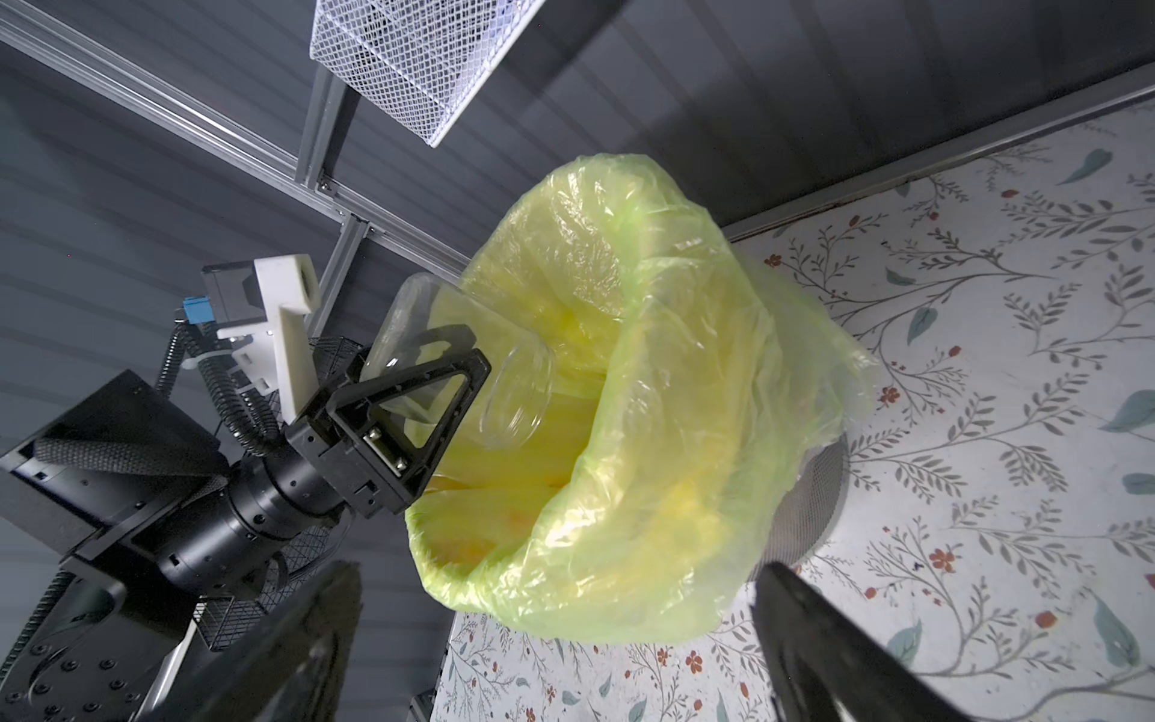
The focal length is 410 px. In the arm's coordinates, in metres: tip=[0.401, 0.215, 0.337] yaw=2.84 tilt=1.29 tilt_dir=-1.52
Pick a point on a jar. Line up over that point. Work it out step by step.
Jar: pixel (518, 393)
Where the gripper would land: (941, 658)
Offset right in the picture ≈ -0.105 m
Offset up in the picture ≈ 0.123 m
Picture right, in the arm's axes = (cos(yaw), sin(yaw)) = (cos(2.84), sin(2.84)) = (-0.955, 0.297)
Picture up, in the arm's axes = (-sin(yaw), cos(yaw)) = (-0.297, -0.955)
Move = offset right * picture right + offset up * picture up = -0.105 * (-0.955, 0.297) + 0.123 * (-0.297, -0.955) = (0.064, -0.149) m
Target = tip + move = (0.401, 0.215) + (0.064, -0.149) = (0.465, 0.066) m
Length of the move = sqrt(0.064^2 + (-0.149)^2) = 0.162 m
Lined up before moving (within 0.02 m)? 0.162 >= 0.02, so no
